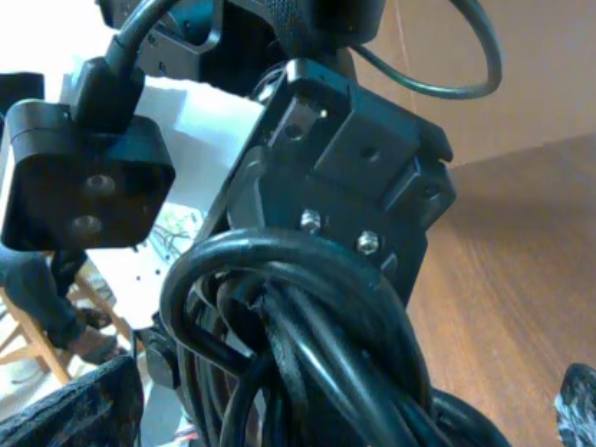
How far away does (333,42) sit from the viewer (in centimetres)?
19.6

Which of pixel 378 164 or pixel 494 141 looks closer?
pixel 378 164

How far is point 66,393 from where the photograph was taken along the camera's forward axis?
7.9 centimetres

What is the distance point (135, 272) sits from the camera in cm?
44.8

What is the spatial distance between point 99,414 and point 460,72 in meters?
0.95

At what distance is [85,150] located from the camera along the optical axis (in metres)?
0.14

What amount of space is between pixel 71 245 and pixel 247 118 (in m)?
0.07

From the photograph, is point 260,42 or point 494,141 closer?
point 260,42

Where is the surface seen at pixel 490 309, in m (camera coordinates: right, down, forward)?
(0.246, 0.110, 0.571)

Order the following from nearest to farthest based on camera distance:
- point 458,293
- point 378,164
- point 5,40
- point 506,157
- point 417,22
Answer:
point 378,164
point 5,40
point 458,293
point 417,22
point 506,157

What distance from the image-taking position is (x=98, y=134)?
14.2 cm

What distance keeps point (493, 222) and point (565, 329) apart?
0.911ft

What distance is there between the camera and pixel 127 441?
9.1 centimetres

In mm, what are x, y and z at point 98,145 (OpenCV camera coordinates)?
(-56, -22, 140)

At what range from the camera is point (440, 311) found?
59.8 cm

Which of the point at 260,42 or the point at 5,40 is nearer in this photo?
the point at 260,42

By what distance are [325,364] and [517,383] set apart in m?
0.46

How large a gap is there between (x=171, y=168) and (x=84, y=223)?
3.3 cm

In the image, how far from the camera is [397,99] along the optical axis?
930 mm

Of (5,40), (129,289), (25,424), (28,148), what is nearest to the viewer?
(25,424)

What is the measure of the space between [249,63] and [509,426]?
40.3 cm

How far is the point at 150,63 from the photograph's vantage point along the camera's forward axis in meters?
0.24

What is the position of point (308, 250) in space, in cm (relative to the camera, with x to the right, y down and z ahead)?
(0.2, 0.5, 9.2)
